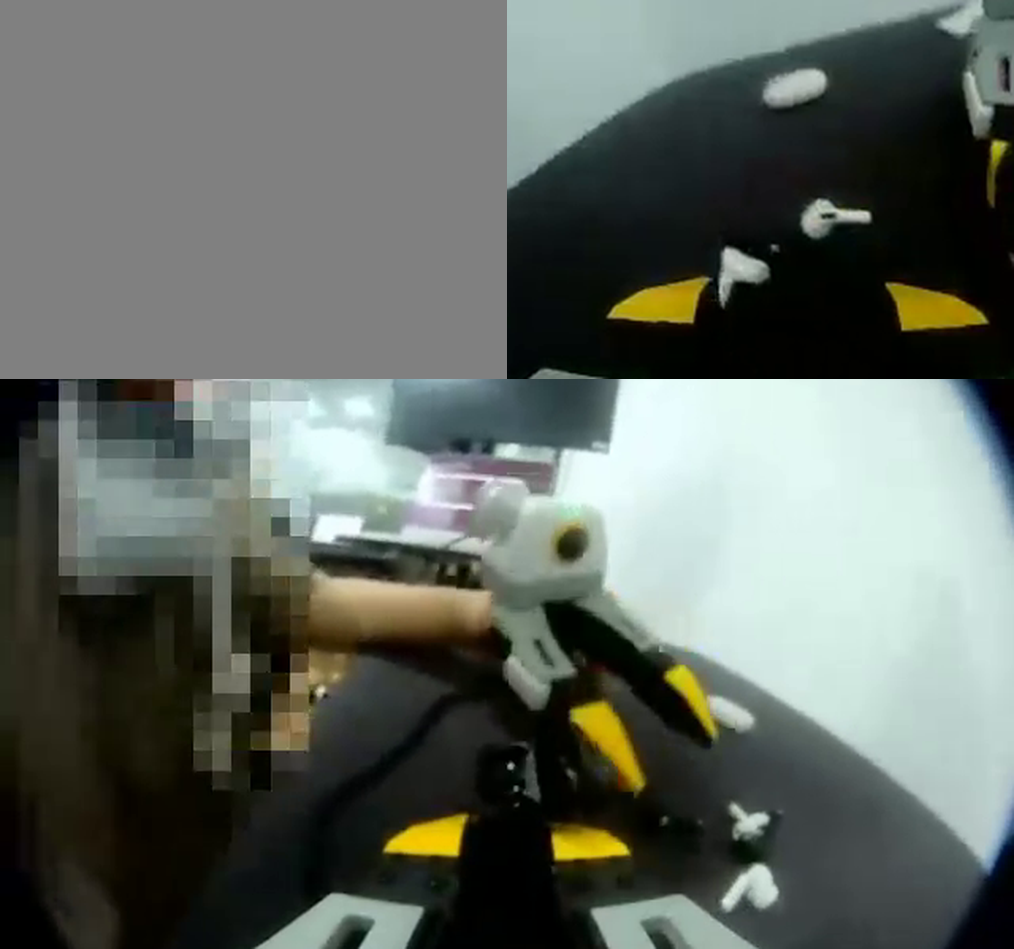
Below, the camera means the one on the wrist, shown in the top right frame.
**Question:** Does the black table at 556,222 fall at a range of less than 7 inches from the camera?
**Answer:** No.

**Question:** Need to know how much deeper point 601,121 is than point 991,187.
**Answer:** 19.8 inches.

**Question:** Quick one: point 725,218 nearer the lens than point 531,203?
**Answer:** Yes.

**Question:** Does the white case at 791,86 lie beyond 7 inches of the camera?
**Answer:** Yes.

